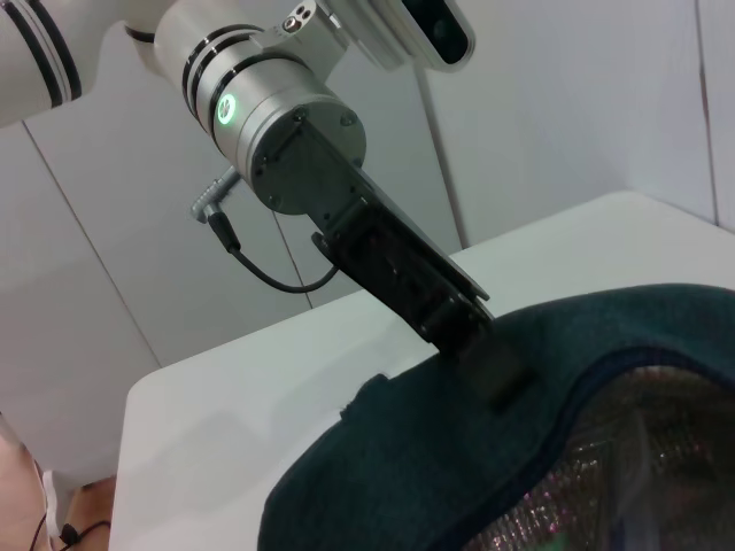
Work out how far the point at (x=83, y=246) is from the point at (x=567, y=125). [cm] 95.6cm.
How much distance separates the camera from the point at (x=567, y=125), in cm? 76.7cm.
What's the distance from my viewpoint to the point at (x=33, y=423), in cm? 151.5cm.
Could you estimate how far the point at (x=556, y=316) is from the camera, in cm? 21.5cm.
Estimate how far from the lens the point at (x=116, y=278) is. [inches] 54.0in.
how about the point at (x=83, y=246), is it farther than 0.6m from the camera Yes.
